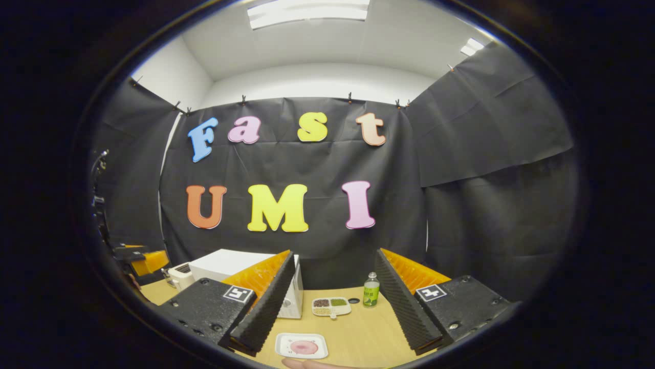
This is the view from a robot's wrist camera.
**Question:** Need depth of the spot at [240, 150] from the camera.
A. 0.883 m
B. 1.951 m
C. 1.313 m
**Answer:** A

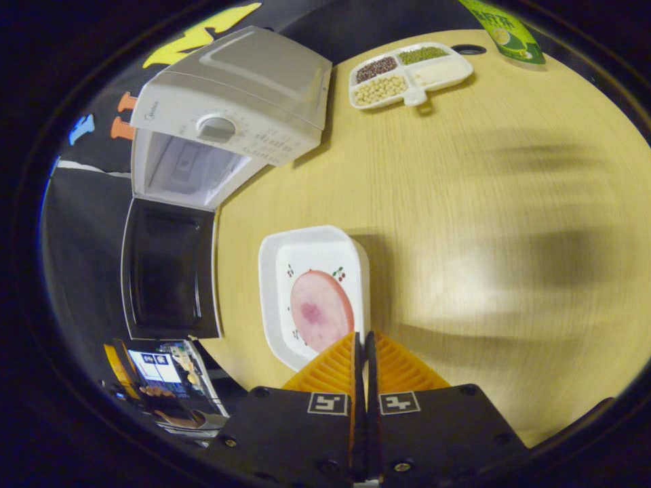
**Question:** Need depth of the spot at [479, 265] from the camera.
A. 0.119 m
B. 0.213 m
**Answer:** A

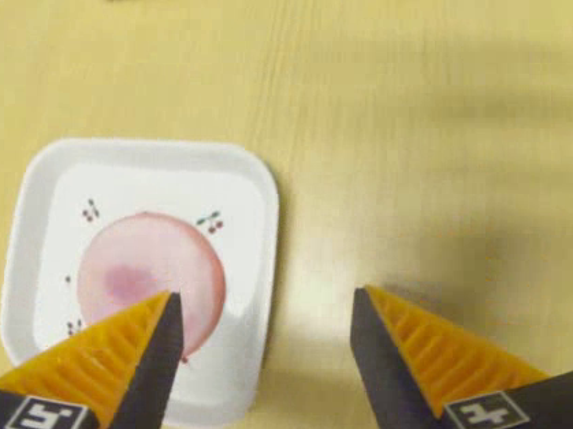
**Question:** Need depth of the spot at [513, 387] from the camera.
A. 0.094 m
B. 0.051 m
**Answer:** A

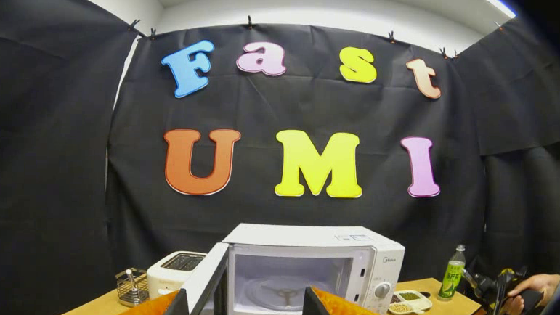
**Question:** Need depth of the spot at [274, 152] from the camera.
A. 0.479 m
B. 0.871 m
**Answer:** B

